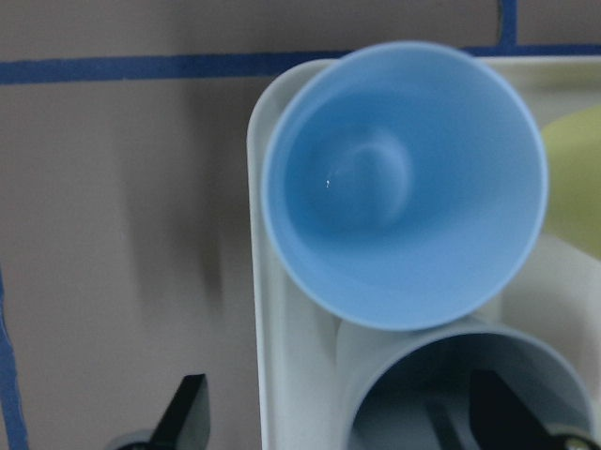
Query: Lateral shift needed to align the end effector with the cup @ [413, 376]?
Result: Right: 1.6in.
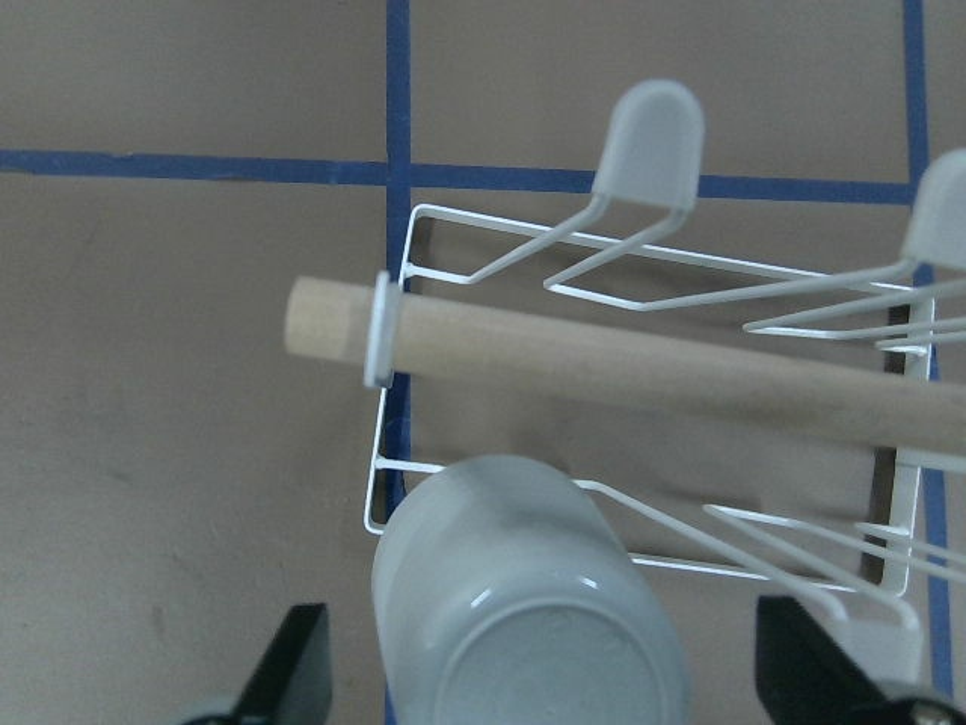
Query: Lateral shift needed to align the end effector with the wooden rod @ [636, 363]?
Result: Right: 0.5in.
